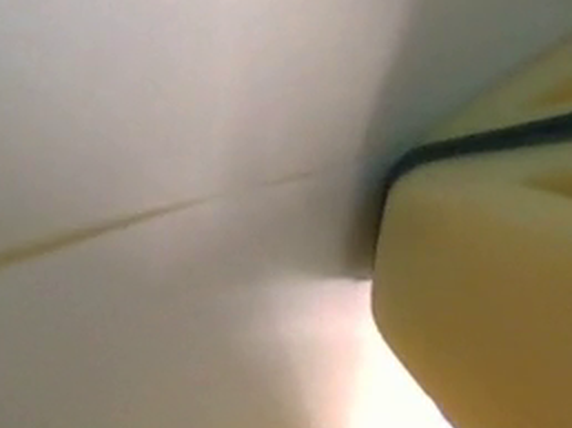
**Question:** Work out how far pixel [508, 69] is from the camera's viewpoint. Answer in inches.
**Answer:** 2.9 in

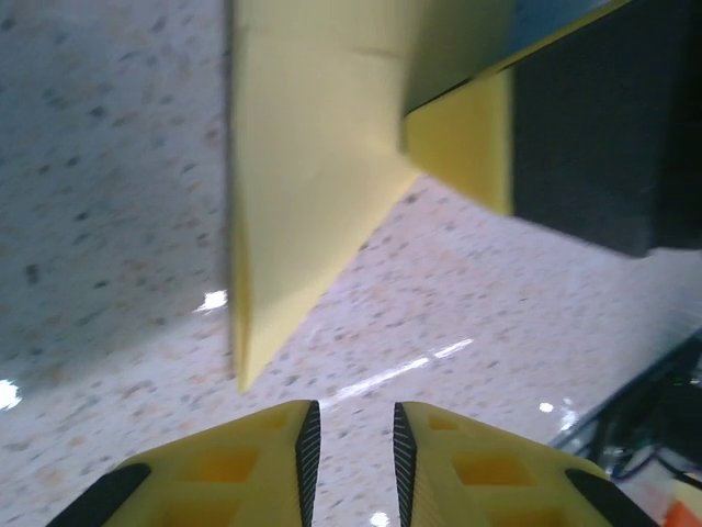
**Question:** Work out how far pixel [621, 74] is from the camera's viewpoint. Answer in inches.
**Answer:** 3.4 in

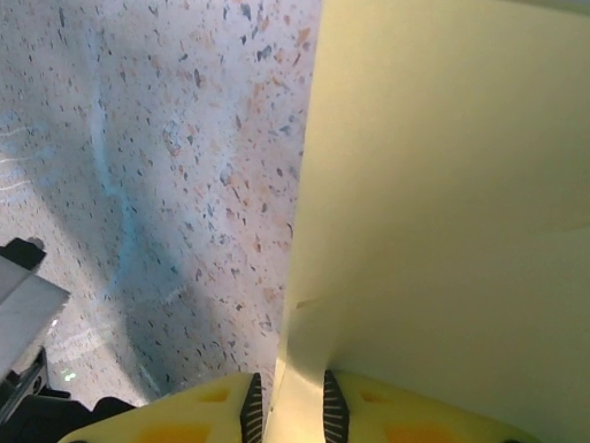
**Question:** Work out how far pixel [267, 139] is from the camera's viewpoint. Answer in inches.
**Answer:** 3.4 in

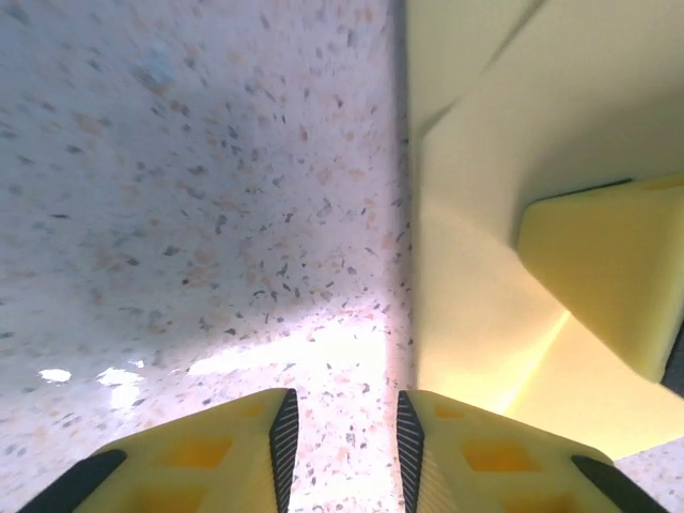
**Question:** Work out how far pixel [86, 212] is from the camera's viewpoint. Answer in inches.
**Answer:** 3.7 in

